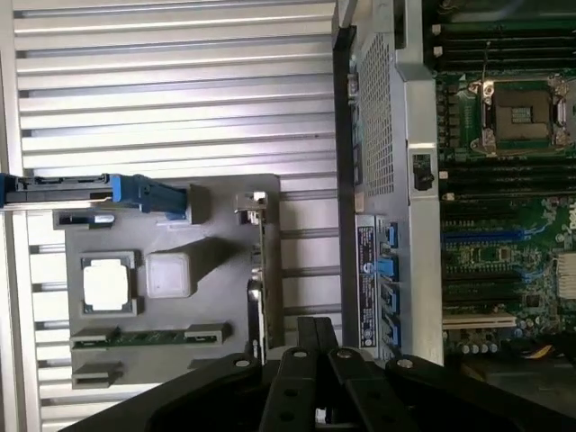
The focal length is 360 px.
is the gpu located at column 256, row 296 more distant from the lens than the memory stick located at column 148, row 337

nope

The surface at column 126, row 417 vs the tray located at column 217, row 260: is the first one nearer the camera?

yep

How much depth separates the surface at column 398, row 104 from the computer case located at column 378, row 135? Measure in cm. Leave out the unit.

5

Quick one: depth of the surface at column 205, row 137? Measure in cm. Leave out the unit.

36

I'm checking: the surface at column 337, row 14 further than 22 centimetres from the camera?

yep

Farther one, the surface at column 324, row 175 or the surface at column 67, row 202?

surface at column 324, row 175

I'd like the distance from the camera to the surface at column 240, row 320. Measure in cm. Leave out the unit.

36

